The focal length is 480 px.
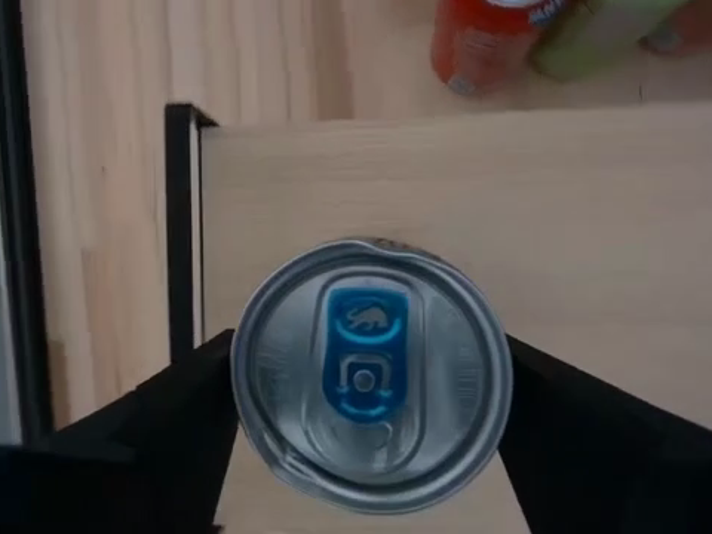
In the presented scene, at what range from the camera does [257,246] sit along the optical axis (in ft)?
0.71

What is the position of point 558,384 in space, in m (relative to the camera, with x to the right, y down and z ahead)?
(0.032, 0.019, 0.079)

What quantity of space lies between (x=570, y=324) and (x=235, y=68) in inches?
11.40

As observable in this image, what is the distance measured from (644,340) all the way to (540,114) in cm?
10.3

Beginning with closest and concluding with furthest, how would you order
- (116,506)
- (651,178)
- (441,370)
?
(116,506) → (441,370) → (651,178)

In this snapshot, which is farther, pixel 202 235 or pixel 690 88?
pixel 690 88

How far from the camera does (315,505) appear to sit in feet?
0.73

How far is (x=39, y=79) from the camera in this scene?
0.36 metres

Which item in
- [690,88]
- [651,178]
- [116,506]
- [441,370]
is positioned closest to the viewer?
[116,506]

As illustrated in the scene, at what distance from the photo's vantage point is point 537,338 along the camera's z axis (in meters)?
0.21

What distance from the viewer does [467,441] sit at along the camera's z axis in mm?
83

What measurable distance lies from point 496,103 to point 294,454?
1.032 feet

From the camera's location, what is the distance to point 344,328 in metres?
0.09

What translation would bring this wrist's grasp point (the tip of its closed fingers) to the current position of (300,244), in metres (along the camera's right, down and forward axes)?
(-0.027, -0.030, 0.104)

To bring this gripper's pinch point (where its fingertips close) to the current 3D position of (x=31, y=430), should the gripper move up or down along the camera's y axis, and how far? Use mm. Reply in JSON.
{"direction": "down", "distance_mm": 111}

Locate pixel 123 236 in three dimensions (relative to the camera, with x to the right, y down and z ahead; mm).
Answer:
(-182, -24, 363)

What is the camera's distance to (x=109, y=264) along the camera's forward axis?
0.36 metres

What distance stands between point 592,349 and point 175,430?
0.626ft

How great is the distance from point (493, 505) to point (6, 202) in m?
0.39

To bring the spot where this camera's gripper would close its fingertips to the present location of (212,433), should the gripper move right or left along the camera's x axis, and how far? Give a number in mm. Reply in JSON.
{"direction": "left", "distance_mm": 26}

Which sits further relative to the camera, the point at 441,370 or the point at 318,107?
the point at 318,107

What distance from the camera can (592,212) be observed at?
0.21 m

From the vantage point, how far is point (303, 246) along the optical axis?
214mm

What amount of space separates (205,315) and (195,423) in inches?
6.01

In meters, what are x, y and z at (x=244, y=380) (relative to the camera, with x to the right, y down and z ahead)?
(-0.020, 0.021, 0.086)

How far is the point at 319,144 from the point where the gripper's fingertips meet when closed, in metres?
0.13

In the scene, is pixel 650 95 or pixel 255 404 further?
pixel 650 95
